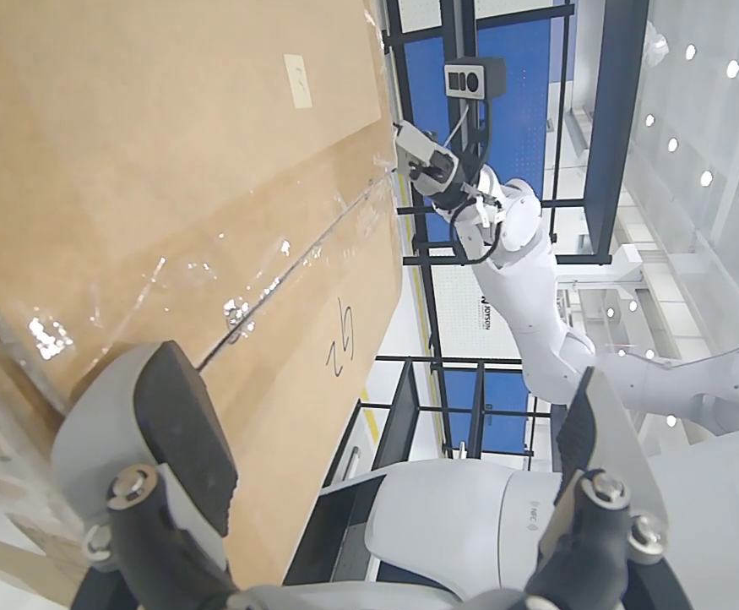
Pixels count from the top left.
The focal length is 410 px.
Please compare point 633,568 and point 71,272 and say which is nearer to the camera.
point 633,568
How far away from the viewer does point 15,217 sit?
0.093 metres
How far is point 73,89 from me, looking through this camera?
0.108 metres
